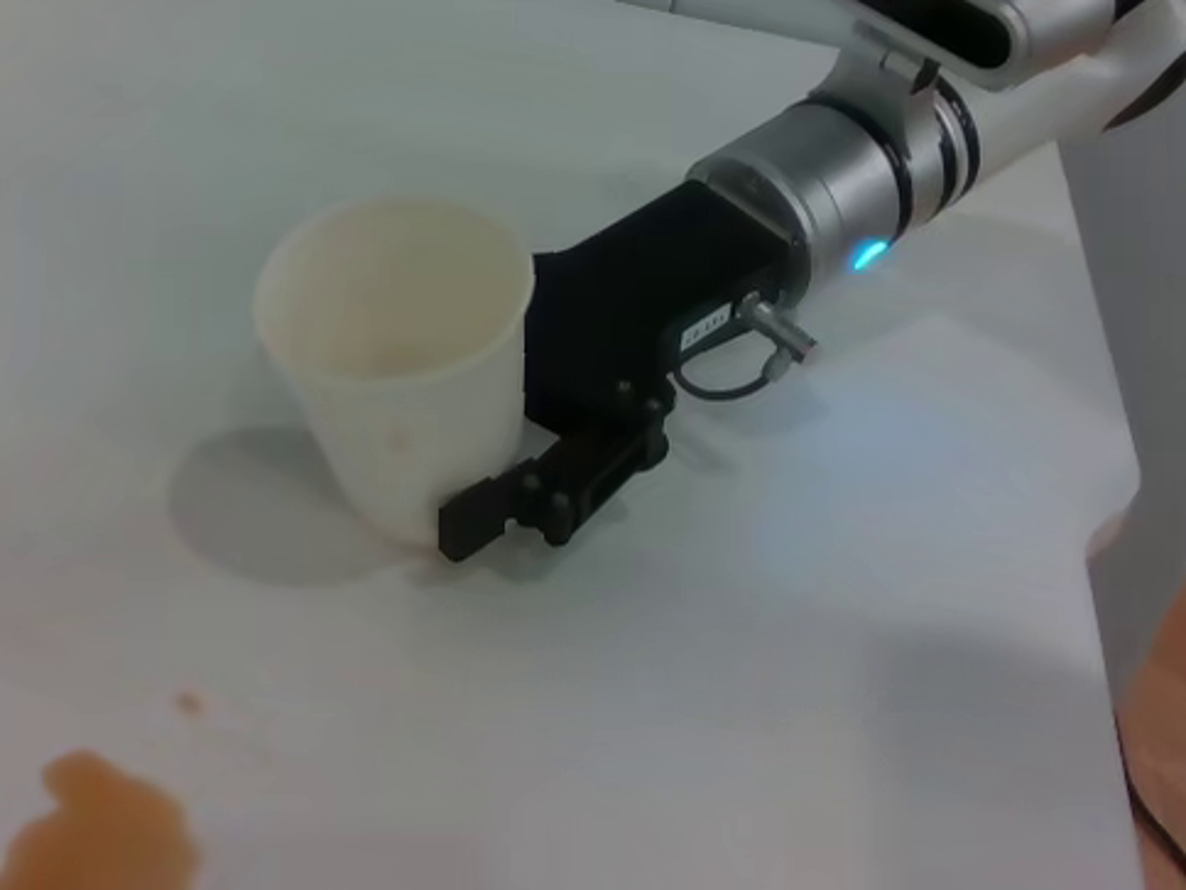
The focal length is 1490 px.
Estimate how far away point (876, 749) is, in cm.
38.4
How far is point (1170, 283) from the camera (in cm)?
85.5
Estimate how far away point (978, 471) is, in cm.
50.2
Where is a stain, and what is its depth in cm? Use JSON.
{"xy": [111, 842], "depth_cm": 32.6}
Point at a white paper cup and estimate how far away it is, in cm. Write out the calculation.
Pixel: (390, 300)
Edges: (346, 206), (491, 473)
Span in pixels = sqrt((491 - 346)^2 + (473 - 206)^2) = 304 px
Real span: about 8.4 cm
Distance from the camera = focal length * real span / span in pixels = 1490 * 8.4 / 304 = 41.2 cm
